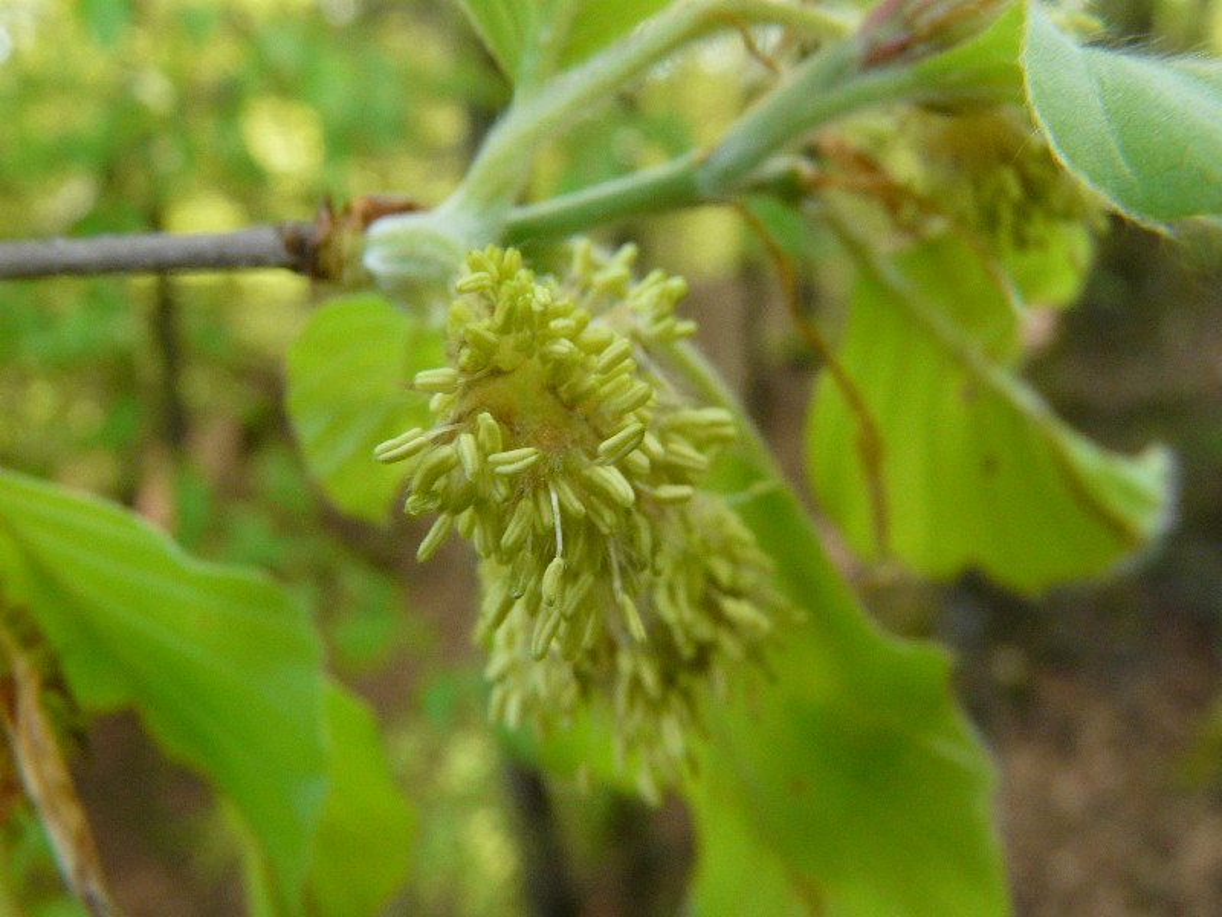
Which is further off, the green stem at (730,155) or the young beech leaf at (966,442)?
The young beech leaf
